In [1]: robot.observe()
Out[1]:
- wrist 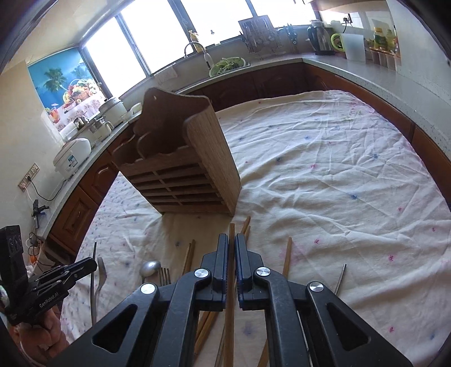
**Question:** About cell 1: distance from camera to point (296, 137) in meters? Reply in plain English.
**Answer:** Looks like 0.303 m.

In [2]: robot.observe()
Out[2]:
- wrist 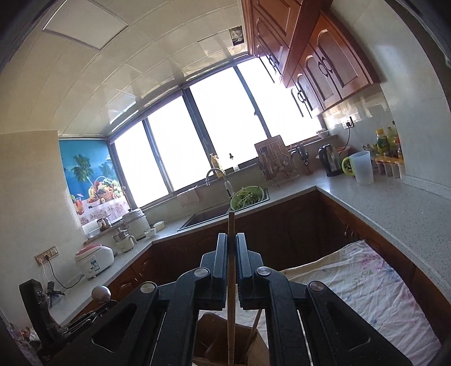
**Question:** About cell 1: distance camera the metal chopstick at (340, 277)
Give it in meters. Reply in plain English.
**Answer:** Approximately 0.132 m.

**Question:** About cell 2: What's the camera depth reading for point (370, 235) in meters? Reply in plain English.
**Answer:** Maybe 0.467 m.

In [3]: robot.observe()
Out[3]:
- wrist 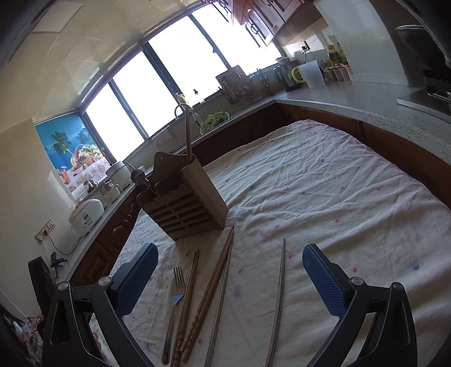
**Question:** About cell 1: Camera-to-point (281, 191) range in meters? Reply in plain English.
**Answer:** 0.234 m from the camera.

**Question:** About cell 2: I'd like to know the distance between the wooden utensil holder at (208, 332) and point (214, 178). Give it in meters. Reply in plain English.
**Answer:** Estimated: 1.616 m.

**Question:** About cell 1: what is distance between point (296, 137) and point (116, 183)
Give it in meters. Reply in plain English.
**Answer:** 0.543 m or so.

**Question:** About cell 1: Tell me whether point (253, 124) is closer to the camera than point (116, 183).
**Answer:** Yes.

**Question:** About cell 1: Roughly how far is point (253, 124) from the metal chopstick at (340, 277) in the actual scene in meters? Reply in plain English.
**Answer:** I'd say 0.365 m.

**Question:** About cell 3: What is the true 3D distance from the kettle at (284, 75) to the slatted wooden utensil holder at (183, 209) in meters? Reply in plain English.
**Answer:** Roughly 1.286 m.

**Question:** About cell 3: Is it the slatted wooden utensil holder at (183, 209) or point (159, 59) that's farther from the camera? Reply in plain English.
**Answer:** Point (159, 59).

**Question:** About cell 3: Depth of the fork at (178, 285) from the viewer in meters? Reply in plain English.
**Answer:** 0.265 m or so.

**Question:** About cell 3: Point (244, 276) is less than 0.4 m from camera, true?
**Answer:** Yes.

